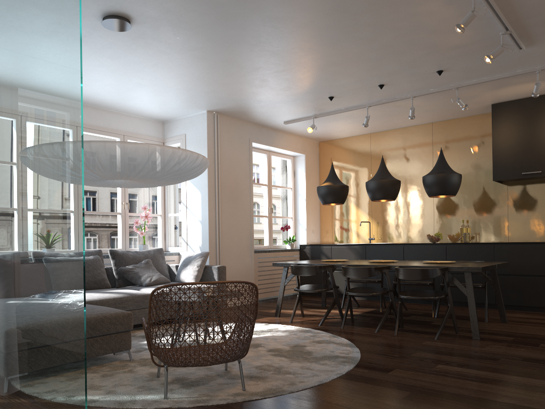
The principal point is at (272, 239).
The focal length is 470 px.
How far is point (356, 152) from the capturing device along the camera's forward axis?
8.29 m

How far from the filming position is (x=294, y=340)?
444cm

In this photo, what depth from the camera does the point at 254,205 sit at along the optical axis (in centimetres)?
5260

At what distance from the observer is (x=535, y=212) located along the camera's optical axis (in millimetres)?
6551

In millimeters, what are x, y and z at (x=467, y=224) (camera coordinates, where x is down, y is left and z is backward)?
(-234, -2951, -7120)

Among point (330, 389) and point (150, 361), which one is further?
point (150, 361)

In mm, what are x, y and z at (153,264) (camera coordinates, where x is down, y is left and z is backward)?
(318, 1545, -6112)

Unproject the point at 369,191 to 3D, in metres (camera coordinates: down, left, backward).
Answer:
(-0.57, -1.14, -5.55)

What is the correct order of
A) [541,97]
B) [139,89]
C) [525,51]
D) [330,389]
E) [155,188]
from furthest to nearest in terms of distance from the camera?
[155,188] → [541,97] → [139,89] → [525,51] → [330,389]

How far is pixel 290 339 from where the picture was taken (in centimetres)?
449

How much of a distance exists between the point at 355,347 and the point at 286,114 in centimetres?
389

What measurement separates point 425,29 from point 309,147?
446 cm

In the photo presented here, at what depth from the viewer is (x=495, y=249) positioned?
622 cm

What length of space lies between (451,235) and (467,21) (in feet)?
14.0

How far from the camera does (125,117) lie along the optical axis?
664cm

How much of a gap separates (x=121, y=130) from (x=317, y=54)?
3.22 meters

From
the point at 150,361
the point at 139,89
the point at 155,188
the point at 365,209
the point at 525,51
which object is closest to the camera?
the point at 150,361

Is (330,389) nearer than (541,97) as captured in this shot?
Yes

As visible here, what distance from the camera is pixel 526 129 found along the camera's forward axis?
244 inches

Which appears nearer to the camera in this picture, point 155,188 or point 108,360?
point 108,360

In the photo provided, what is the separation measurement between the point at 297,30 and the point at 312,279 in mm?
4688

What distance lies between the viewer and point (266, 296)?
7505mm

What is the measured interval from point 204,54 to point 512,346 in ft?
12.9
